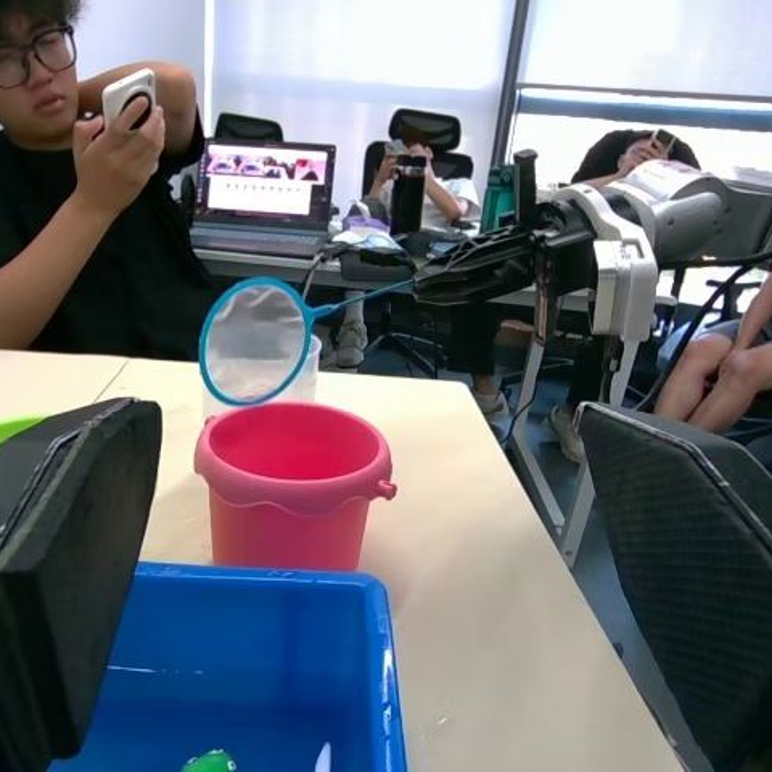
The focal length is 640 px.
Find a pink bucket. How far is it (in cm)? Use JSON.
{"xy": [283, 515], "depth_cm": 32.6}
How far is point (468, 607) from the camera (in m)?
0.390
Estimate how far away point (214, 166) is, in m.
1.291
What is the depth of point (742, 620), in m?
0.063
